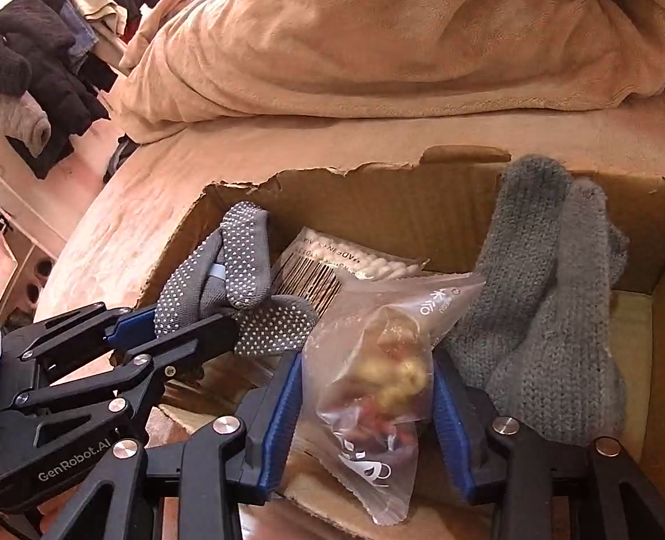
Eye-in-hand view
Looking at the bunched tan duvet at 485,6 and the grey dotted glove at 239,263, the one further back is the bunched tan duvet.
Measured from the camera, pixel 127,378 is 11.2 cm away.
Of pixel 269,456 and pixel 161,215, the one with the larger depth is pixel 161,215.
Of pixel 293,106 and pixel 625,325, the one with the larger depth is pixel 293,106.
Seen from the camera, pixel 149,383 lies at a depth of 11.6 cm.
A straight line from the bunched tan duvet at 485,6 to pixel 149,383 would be 29.7 cm long.
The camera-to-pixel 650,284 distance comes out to 11.0 cm.
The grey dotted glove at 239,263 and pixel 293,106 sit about 24.1 cm from each other.
